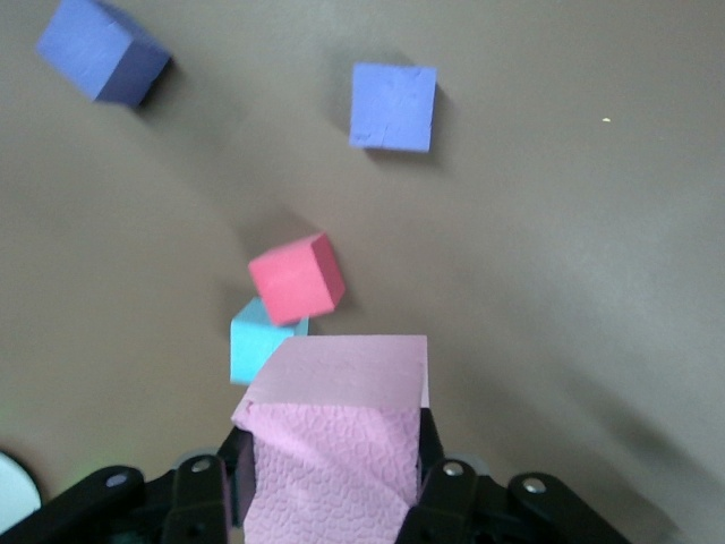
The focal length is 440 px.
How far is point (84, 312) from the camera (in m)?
0.479
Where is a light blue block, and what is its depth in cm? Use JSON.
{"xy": [255, 339], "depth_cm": 39.6}
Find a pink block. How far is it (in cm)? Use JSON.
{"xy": [298, 278], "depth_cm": 37.6}
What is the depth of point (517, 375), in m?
0.442
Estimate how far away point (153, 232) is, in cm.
44.2
